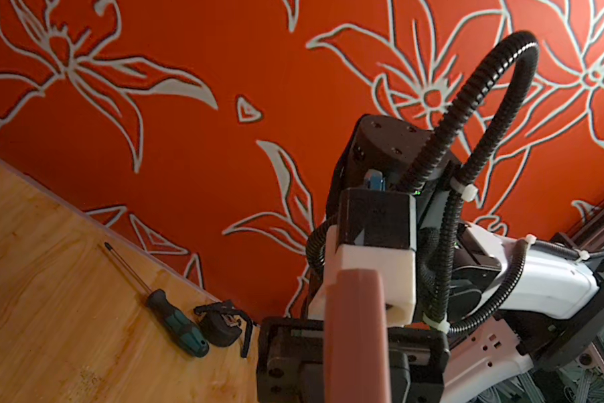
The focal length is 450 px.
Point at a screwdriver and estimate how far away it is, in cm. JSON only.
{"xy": [180, 326], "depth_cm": 61.5}
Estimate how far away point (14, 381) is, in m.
0.44
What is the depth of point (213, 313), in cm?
66.5
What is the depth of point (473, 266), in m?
0.35
